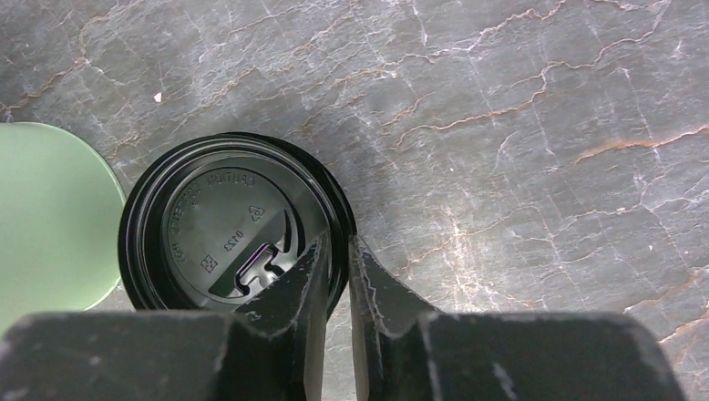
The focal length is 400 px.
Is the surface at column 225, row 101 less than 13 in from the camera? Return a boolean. True
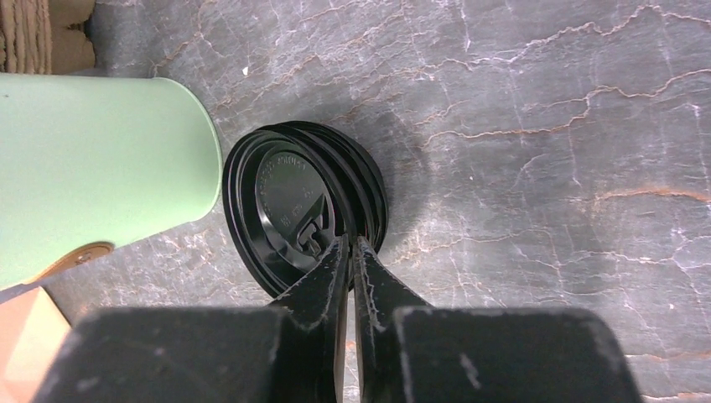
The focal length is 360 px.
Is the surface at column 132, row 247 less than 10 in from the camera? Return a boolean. False
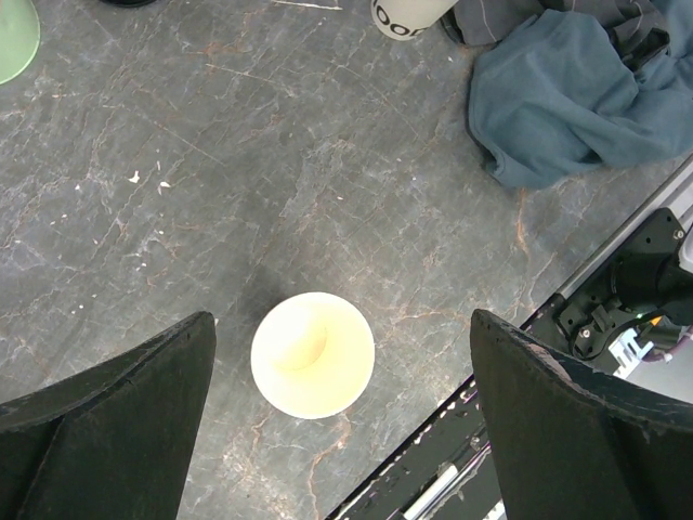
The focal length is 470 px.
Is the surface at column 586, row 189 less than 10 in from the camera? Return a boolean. False
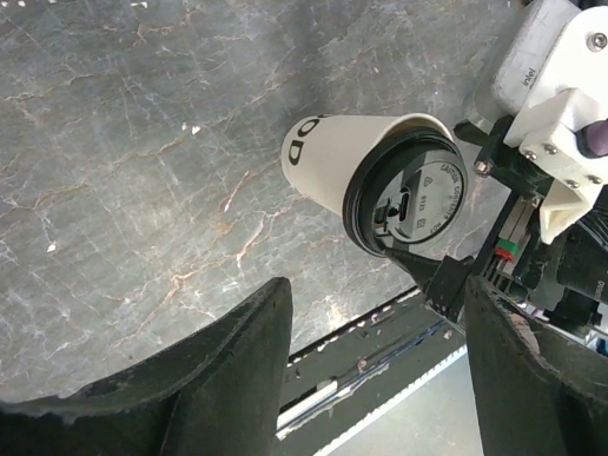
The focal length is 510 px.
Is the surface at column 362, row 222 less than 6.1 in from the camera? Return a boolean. False
